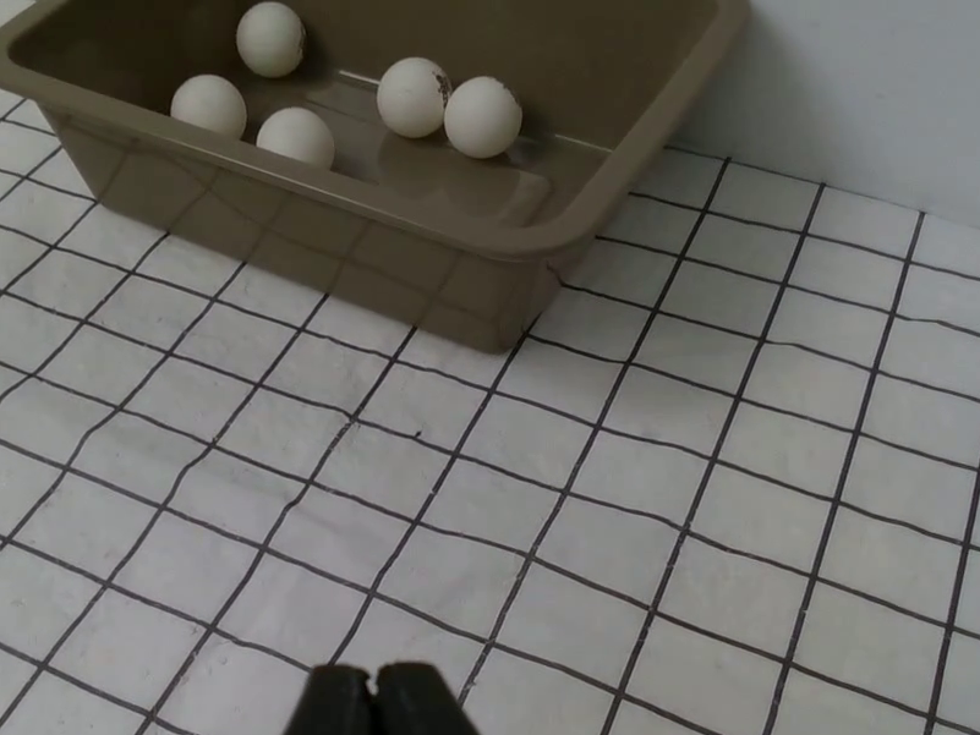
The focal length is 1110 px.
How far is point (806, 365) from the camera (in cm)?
49.6
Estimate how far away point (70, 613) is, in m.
0.43
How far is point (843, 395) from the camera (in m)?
0.48
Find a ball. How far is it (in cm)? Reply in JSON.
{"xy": [416, 87], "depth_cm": 59.3}
